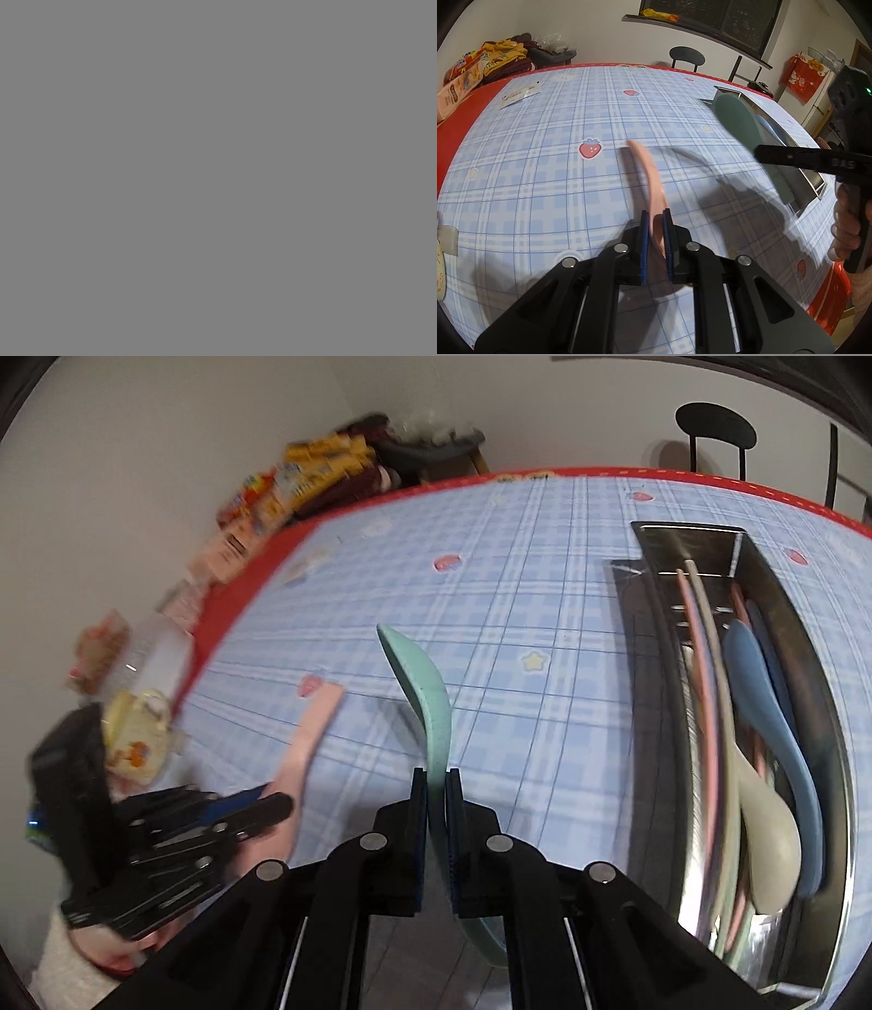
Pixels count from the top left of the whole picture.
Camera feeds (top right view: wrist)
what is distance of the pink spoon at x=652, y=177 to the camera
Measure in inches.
5.4 inches
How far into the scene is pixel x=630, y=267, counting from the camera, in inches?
2.8 inches
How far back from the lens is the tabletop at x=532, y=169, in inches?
5.4 inches
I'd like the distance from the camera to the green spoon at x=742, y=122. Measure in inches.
5.7 inches
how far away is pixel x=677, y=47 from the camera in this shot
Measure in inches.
33.8 inches
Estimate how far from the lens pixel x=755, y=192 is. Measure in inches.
7.2 inches
